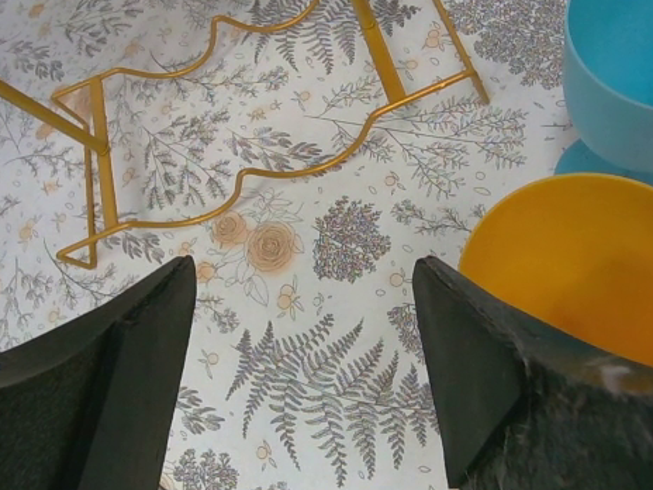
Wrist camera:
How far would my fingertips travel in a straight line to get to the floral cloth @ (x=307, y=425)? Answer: 24.4 centimeters.
